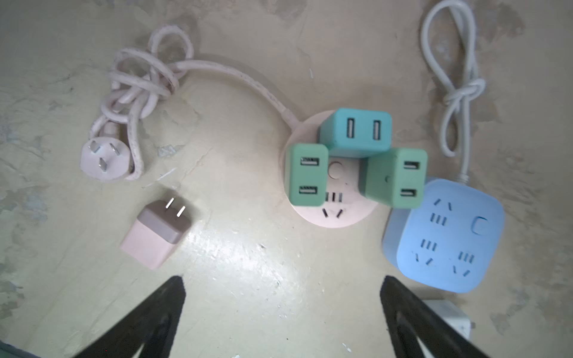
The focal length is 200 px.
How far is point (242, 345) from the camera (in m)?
0.225
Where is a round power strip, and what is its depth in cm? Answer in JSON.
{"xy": [345, 208], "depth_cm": 18.9}
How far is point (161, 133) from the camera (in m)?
0.200
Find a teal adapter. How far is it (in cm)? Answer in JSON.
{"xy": [392, 172], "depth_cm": 14.2}
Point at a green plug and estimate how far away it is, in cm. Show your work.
Location: (307, 157)
Endpoints: (305, 205), (307, 143)
Apparent size = sqrt((307 - 305)^2 + (205 - 143)^2) = 62 px
Physical size: about 4.0 cm
Distance = focal length * physical size / apparent size = 200 * 4.0 / 62 = 12.9 cm
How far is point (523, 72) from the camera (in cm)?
21.9
